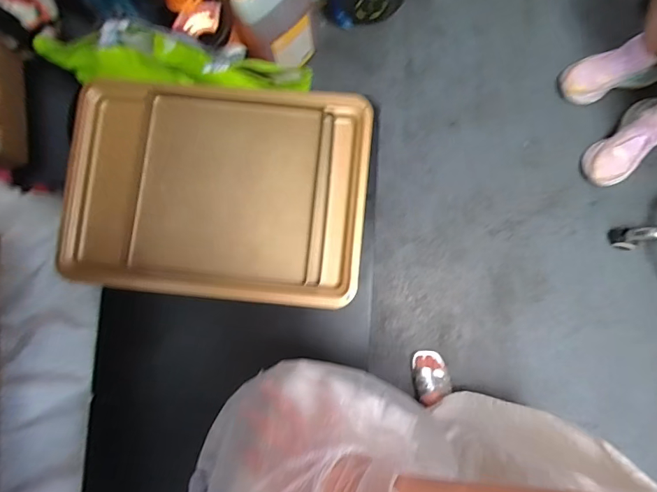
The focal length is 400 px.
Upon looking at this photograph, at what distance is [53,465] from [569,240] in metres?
1.249

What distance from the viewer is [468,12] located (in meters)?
1.159

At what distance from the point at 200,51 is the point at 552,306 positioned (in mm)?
1060

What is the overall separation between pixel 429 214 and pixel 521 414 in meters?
0.520

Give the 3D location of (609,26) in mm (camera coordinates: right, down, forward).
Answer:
(842, -656, 1201)

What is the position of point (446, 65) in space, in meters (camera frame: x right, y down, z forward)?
(0.336, -0.516, 1.145)

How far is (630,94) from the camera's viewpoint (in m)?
1.133

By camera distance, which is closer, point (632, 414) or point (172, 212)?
point (172, 212)

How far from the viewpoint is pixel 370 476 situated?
0.991 feet

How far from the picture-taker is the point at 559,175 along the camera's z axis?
3.586ft

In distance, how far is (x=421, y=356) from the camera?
41.13 inches

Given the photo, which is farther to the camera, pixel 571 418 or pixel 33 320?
pixel 571 418

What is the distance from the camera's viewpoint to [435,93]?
1.137 m

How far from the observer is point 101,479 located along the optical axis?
2.160ft

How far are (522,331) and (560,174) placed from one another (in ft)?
1.443

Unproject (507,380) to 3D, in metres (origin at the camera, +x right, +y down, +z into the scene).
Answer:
(0.464, 0.349, 1.041)

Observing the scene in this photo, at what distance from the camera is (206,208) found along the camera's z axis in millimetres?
608

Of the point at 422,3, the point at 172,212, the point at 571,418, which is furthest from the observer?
the point at 422,3

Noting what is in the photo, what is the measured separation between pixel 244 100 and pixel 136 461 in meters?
0.649

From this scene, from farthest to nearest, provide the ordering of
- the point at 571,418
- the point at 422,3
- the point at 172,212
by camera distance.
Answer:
1. the point at 422,3
2. the point at 571,418
3. the point at 172,212

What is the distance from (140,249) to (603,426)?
1.191 meters

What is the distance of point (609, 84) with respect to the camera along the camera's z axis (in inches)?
41.21

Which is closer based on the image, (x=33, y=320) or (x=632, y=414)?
(x=33, y=320)
